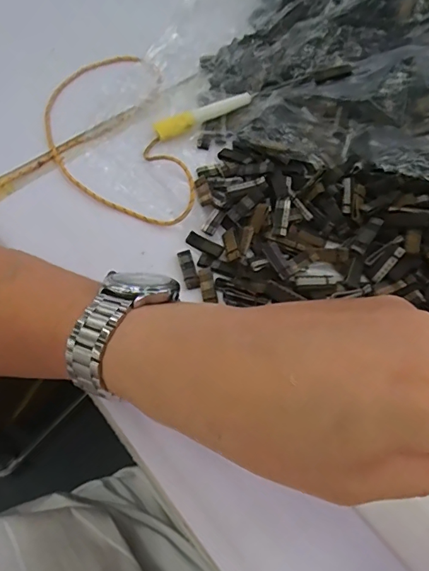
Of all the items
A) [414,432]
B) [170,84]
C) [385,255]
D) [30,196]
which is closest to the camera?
[414,432]

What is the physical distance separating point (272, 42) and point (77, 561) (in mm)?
432

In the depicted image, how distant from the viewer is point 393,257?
0.998 feet

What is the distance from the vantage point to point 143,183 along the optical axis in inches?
14.13

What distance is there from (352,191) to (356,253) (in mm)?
47

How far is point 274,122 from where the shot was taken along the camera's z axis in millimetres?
361

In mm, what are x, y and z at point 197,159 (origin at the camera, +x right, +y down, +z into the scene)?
(-14, -103, 374)

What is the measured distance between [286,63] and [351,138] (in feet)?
0.282

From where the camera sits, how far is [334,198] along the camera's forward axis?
32.6 centimetres

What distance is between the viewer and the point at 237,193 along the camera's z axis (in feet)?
1.094

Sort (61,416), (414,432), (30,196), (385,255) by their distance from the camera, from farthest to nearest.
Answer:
(61,416) → (30,196) → (385,255) → (414,432)

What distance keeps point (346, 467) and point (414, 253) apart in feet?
0.598

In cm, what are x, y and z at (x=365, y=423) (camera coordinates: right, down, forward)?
(5.1, 4.6, 15.4)

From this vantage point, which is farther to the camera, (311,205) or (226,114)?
(226,114)

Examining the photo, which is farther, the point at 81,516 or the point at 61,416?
the point at 61,416

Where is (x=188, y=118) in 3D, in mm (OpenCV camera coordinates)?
(-21, -135, 369)

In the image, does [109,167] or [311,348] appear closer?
[311,348]

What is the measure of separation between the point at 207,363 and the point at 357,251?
0.578ft

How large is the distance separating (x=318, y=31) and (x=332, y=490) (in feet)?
1.134

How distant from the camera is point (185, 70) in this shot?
404mm

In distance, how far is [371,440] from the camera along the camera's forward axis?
0.509ft

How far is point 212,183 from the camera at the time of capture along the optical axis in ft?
1.156

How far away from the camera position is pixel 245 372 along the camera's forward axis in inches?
6.75
